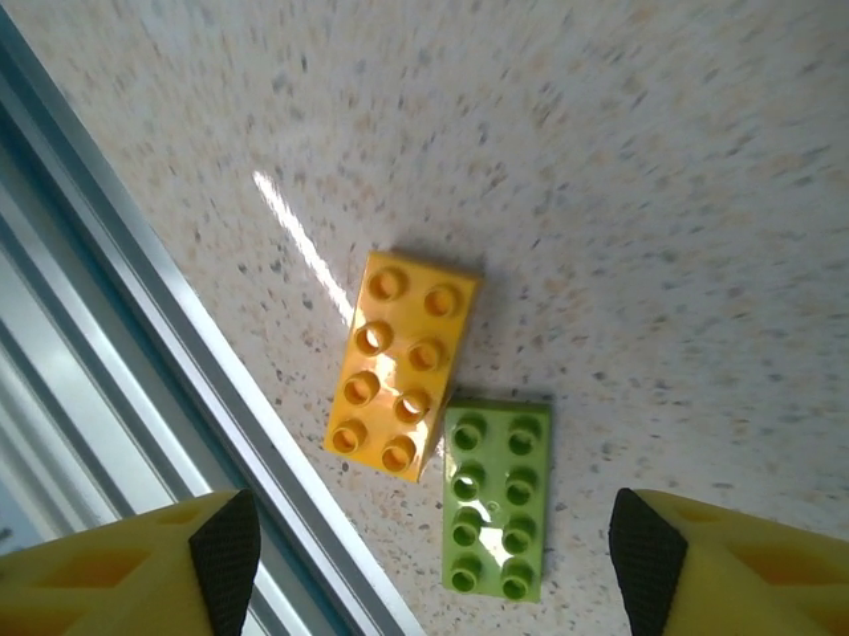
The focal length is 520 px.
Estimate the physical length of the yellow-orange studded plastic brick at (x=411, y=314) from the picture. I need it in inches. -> ~2.5 inches
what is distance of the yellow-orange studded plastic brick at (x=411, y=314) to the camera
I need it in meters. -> ~0.146 meters
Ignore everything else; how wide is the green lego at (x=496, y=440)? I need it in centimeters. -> ~3.1 centimeters
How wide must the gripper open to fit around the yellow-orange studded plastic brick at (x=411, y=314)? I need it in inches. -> ~1.2 inches
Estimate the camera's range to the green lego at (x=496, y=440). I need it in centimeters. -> ~15.7 centimeters
